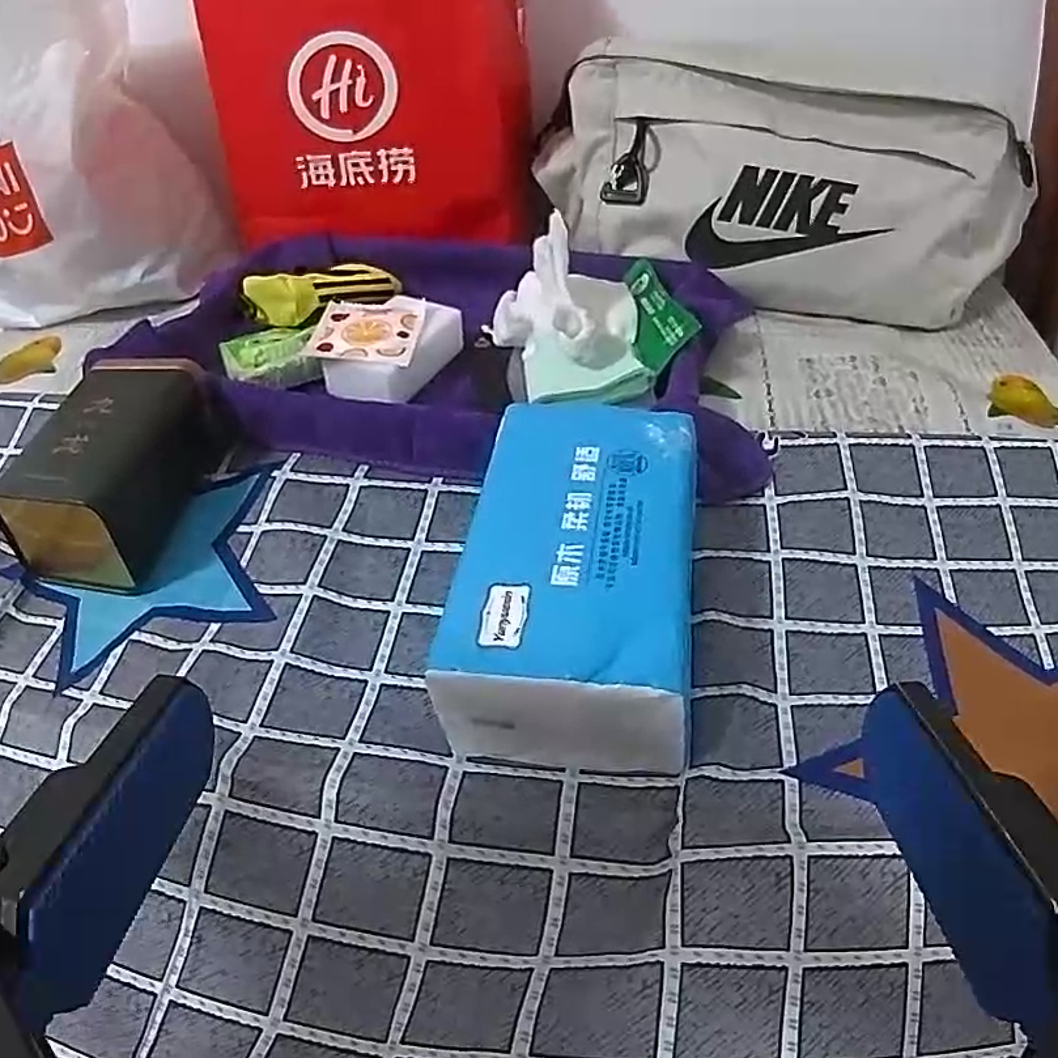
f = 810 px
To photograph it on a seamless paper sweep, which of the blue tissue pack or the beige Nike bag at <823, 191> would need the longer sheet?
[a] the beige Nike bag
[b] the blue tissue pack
[a] the beige Nike bag
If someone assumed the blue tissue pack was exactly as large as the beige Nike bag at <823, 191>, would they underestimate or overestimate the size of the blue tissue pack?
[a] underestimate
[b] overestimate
[b] overestimate
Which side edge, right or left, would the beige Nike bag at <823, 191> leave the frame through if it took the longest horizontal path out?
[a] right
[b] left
[b] left
